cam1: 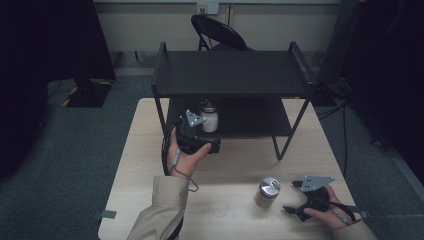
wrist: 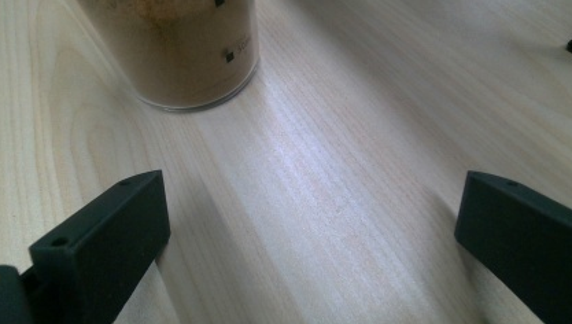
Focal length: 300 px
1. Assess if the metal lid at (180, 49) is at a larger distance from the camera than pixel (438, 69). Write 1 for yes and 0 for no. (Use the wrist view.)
0
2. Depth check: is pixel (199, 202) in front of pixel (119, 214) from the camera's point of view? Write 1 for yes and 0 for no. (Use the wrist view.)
0
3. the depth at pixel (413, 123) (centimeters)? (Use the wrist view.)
16.1 cm.
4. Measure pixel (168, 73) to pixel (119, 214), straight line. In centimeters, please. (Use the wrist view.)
9.3 cm.
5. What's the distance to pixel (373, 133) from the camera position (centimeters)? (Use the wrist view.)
15.8 cm.
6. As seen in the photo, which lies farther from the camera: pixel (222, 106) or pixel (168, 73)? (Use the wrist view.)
Pixel (222, 106).
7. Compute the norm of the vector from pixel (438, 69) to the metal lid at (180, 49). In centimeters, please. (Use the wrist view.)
14.7 cm.
